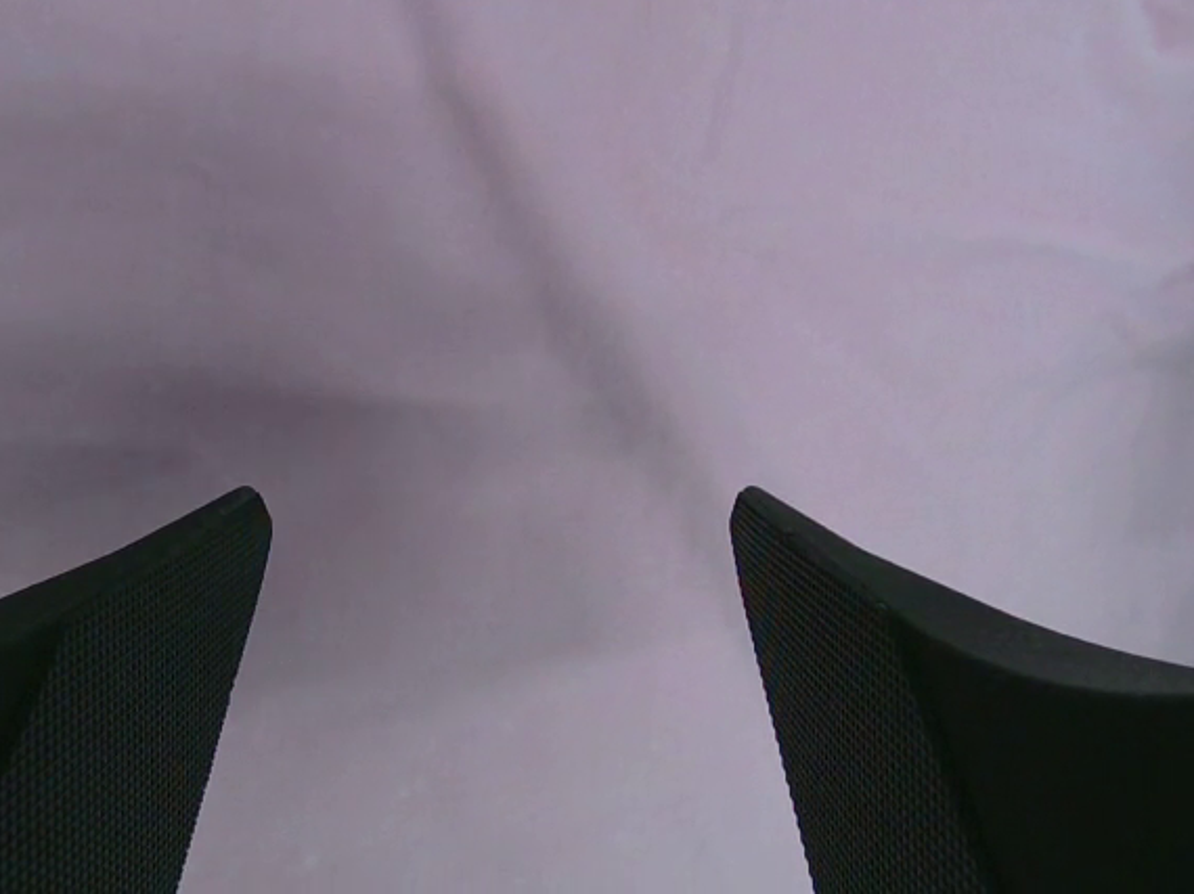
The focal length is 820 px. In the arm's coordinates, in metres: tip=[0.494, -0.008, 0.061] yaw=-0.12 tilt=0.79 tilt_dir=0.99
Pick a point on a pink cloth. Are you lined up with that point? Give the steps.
Pink cloth: pixel (503, 225)
Going straight down, the gripper lands at: (427, 455)
Error right in the picture ≈ 0.018 m
Error up in the picture ≈ 0.051 m
Picture right, in the arm's axes = (cos(yaw), sin(yaw)) = (cos(-0.12), sin(-0.12)) = (0.993, -0.120)
Picture up, in the arm's axes = (-sin(yaw), cos(yaw)) = (0.120, 0.993)
Move = error right * picture right + error up * picture up = 0.018 * (0.993, -0.120) + 0.051 * (0.120, 0.993) = (0.024, 0.048) m
Goal = tip + move = (0.494, -0.008) + (0.024, 0.048) = (0.518, 0.040) m
Distance to move = sqrt(0.024^2 + 0.048^2) = 0.054 m
Lined up (within 0.02 m)? 0.054 >= 0.02, so no
